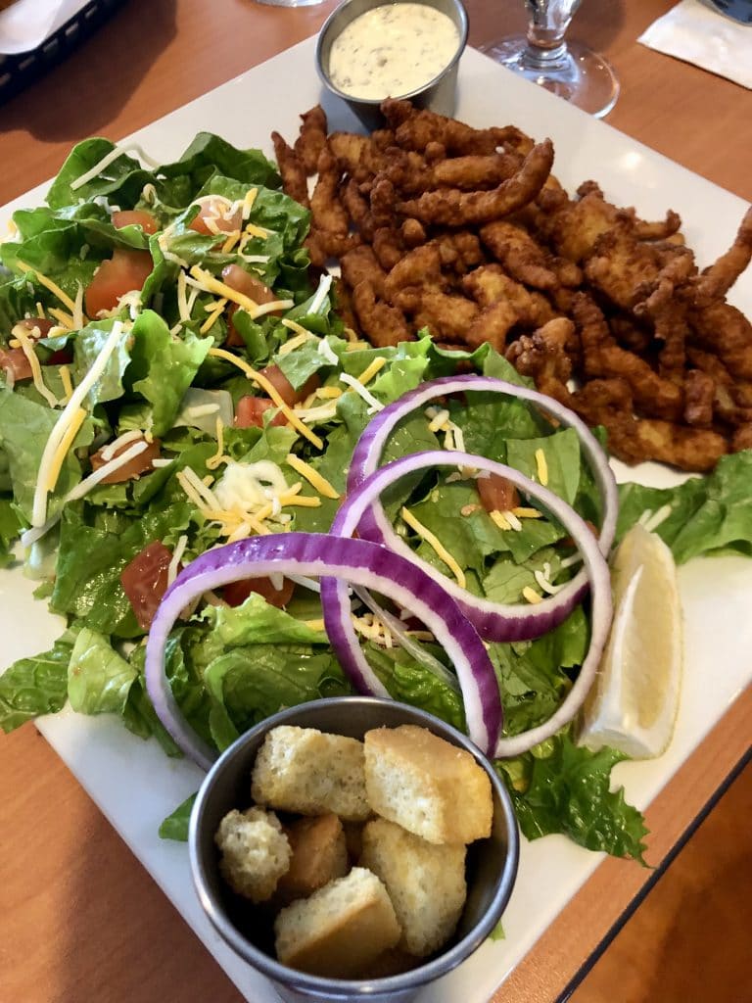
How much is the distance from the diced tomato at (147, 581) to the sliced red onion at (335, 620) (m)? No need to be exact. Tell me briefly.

Straight line: 0.06 m.

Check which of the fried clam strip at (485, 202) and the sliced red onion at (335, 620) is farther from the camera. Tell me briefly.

The fried clam strip.

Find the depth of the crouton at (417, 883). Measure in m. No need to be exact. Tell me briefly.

0.21 m from the camera.

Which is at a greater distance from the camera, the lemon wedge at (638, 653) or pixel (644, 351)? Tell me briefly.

The farther one is pixel (644, 351).

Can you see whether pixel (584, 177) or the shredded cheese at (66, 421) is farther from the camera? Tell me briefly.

It's pixel (584, 177).

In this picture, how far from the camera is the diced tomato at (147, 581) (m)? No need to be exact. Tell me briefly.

I'd say 0.29 m.

